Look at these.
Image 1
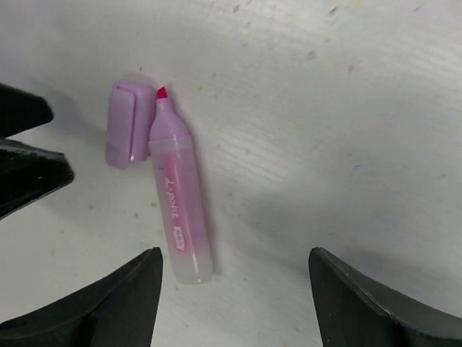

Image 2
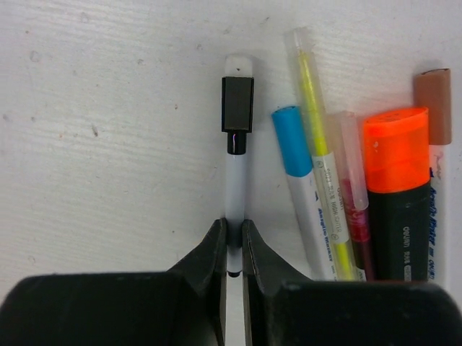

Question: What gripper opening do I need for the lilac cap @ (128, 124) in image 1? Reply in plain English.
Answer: From the image, the width of the lilac cap @ (128, 124) in image 1 is estimated at 2.2 cm.

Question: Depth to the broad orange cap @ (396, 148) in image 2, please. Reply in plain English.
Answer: Seen from the camera, the broad orange cap @ (396, 148) in image 2 lies at a depth of 11.6 cm.

